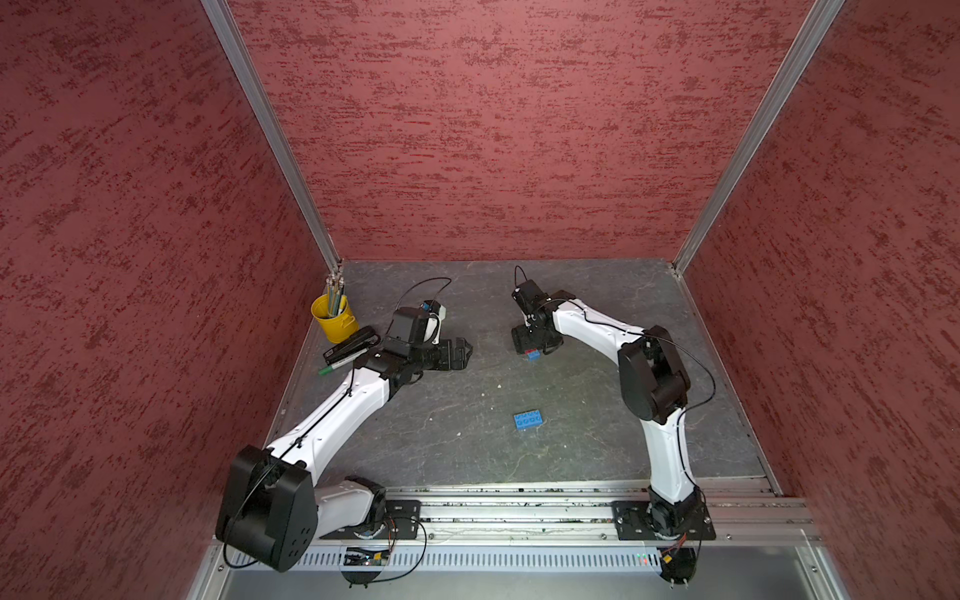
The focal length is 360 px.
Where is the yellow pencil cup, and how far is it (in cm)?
(337, 328), 98.2 cm
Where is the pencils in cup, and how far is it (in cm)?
(336, 297), 95.5 cm
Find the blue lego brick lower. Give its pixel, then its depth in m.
(531, 418), 0.881 m
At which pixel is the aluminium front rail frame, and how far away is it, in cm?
(477, 541), 73.6 cm
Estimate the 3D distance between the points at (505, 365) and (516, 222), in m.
0.444
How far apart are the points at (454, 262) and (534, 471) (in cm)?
71.1
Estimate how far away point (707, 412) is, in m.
0.911
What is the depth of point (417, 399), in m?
0.927
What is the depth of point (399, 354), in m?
0.645
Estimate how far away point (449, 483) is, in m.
0.807
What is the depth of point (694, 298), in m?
1.202
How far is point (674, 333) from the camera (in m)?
1.060
